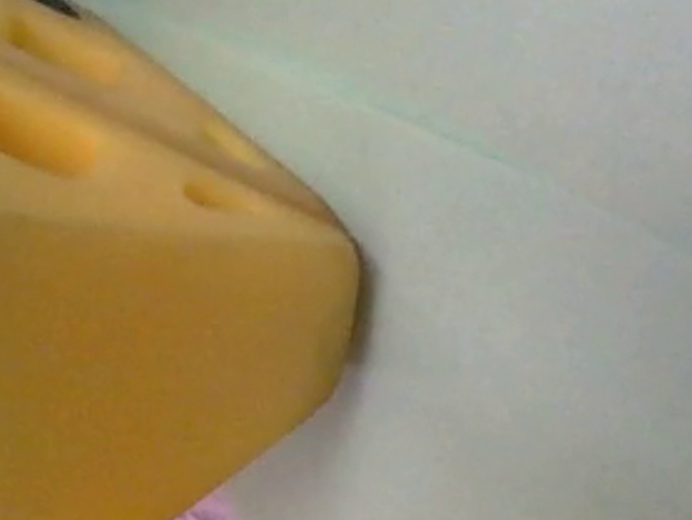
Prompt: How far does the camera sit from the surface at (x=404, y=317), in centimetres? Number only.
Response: 8.1

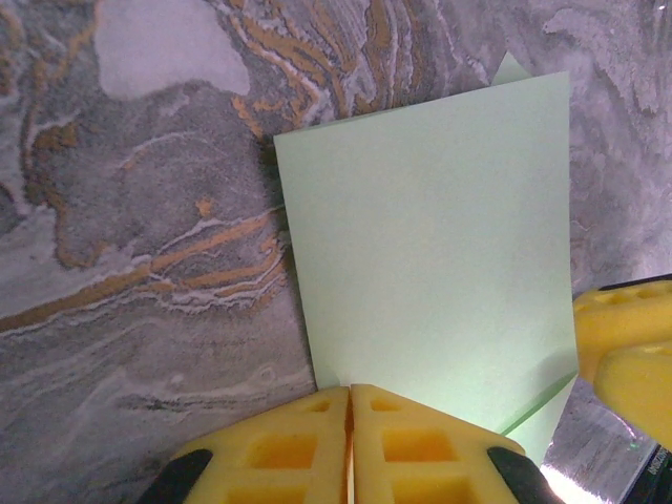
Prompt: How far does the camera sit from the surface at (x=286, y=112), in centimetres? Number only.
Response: 7.1

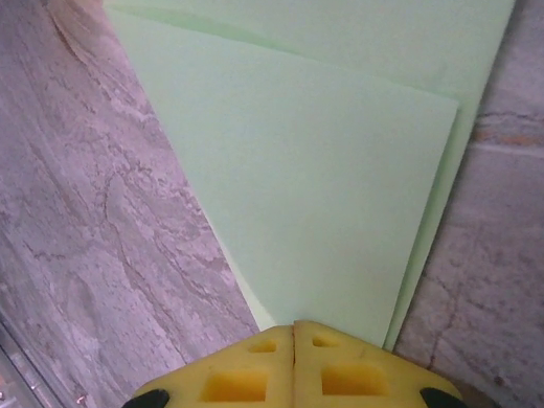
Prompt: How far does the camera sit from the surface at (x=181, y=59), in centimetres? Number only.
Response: 9.8

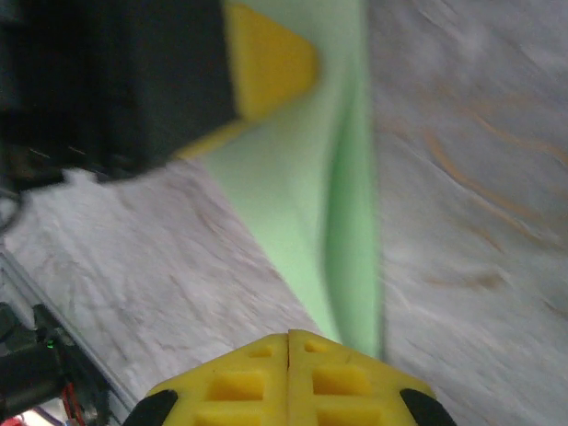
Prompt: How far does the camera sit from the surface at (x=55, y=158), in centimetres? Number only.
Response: 11.1

